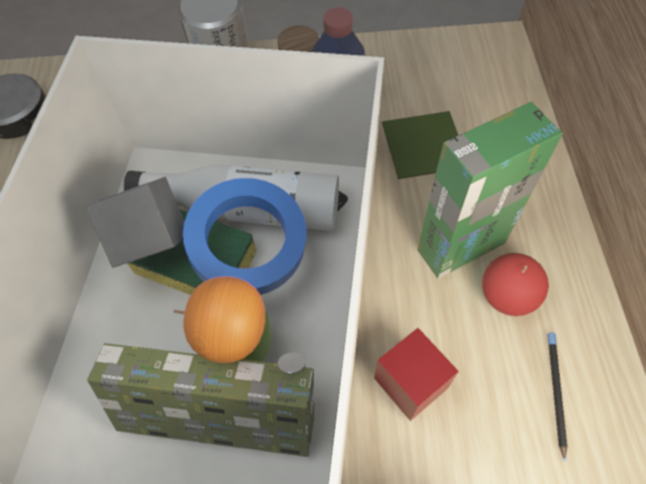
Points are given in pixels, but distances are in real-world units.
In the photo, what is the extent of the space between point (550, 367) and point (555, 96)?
34.2cm

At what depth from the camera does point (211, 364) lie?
1.544ft

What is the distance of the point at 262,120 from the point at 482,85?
11.87 inches

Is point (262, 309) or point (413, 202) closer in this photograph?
point (262, 309)

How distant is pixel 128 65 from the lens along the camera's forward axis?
57.3 cm

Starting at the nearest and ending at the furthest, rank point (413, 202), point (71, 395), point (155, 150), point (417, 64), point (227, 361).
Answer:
1. point (227, 361)
2. point (71, 395)
3. point (413, 202)
4. point (155, 150)
5. point (417, 64)

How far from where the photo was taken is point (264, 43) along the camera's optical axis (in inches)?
30.73

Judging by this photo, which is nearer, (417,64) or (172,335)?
(172,335)

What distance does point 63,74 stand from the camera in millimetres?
531

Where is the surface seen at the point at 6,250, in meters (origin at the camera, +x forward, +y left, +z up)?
(0.474, 0.264, -0.007)

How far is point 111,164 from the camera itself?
644 millimetres

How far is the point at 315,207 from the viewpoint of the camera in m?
0.585

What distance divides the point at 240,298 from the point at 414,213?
0.271 meters

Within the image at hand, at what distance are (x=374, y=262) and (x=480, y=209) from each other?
150mm

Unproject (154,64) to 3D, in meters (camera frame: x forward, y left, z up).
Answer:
(0.567, 0.168, 0.178)

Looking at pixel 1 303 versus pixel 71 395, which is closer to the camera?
pixel 1 303

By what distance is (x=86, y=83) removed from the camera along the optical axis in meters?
0.573

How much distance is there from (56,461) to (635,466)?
0.526 meters

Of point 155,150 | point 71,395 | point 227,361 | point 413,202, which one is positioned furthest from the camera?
point 155,150

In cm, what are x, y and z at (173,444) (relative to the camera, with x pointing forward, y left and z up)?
(52.8, 13.9, -18.8)

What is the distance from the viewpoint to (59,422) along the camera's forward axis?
0.541 metres

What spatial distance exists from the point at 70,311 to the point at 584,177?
57.6 centimetres

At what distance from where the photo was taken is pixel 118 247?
0.521 metres
